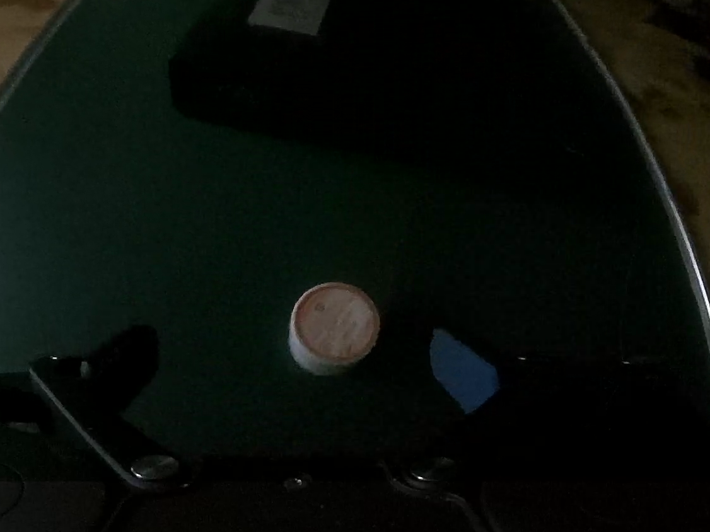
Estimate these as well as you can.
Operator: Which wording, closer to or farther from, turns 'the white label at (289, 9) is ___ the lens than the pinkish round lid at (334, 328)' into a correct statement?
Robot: Farther from
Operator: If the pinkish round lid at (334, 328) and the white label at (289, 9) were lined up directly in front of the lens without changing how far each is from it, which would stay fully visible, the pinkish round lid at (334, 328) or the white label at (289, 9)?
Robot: The pinkish round lid
